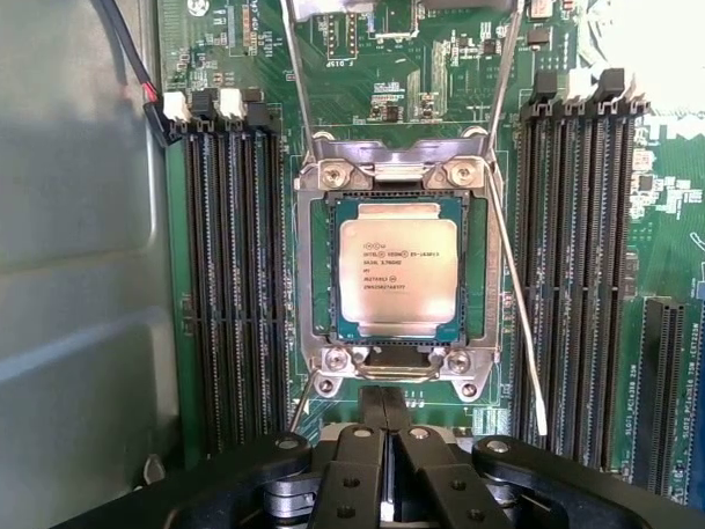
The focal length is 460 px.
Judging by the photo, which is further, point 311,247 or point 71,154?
point 311,247

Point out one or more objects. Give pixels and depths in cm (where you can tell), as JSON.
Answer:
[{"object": "thin wire lever", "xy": [523, 316]}, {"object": "motherboard", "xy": [439, 60], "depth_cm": 16.7}]

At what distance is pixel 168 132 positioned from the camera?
6.68 inches

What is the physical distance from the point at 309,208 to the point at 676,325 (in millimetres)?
139

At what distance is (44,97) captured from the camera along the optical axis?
122 mm

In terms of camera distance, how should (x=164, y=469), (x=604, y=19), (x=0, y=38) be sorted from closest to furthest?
1. (x=0, y=38)
2. (x=604, y=19)
3. (x=164, y=469)

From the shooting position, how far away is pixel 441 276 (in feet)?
0.552

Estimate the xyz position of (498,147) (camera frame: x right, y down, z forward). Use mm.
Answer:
(54, -43, 169)

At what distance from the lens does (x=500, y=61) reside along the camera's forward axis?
16.6 centimetres

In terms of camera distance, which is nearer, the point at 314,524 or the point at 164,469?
the point at 314,524

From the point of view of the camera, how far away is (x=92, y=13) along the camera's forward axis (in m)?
0.141

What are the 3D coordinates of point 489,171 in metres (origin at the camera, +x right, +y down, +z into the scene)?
(0.050, -0.034, 0.167)

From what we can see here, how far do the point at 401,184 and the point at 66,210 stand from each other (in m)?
0.109

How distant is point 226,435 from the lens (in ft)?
0.623

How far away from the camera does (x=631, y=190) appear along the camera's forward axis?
16.6 centimetres

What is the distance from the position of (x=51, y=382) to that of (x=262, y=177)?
0.320 ft

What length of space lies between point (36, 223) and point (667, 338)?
204 millimetres

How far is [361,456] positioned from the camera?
0.098 meters
